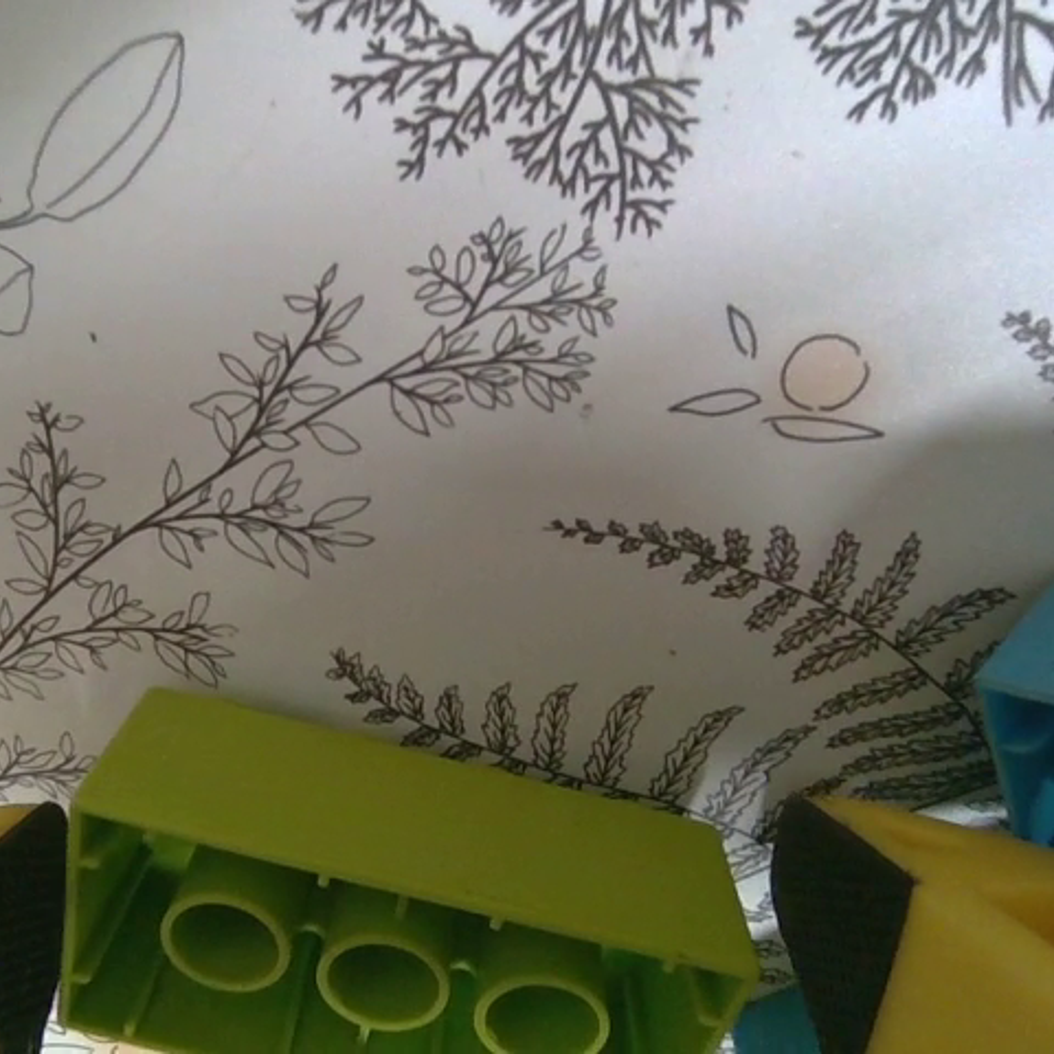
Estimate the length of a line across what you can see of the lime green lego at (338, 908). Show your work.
Actual size: about 6.3 cm
Opposite edges: (69, 847), (743, 1001)
Apparent size = sqrt((743 - 69)^2 + (1001 - 847)^2) = 691 px
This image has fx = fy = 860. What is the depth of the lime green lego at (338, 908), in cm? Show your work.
Distance from the camera = focal length * actual size / apparent size = 860 * 6.3 / 691 = 7.8 cm
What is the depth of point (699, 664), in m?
0.090
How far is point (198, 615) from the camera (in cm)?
9.4
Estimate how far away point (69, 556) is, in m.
0.093
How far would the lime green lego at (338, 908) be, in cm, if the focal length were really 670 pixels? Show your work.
Distance from the camera = focal length * actual size / apparent size = 670 * 6.3 / 691 = 6.1 cm
